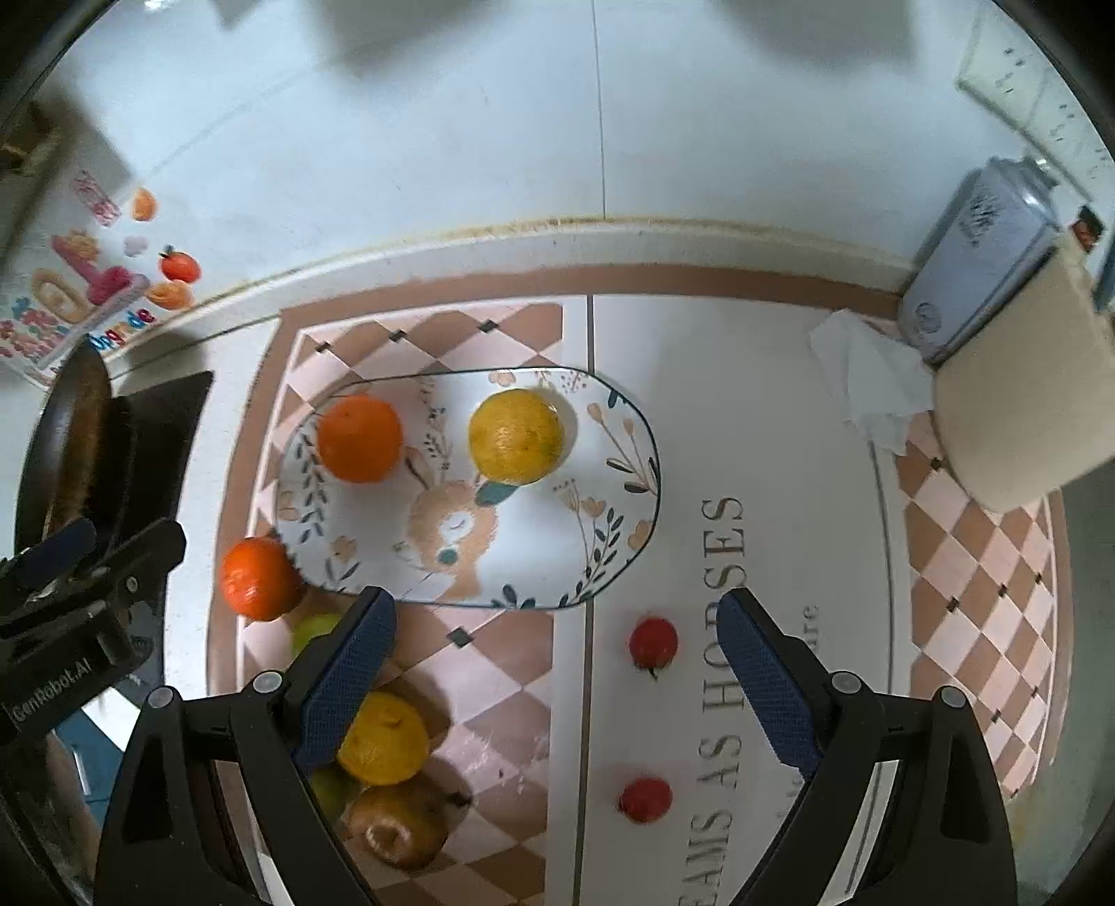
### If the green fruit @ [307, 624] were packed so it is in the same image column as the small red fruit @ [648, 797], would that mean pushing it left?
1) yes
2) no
2

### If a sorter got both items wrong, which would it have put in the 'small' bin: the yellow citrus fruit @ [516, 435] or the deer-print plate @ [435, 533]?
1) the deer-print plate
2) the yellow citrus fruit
1

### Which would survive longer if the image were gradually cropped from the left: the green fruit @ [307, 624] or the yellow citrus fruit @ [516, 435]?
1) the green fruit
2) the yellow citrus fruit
2

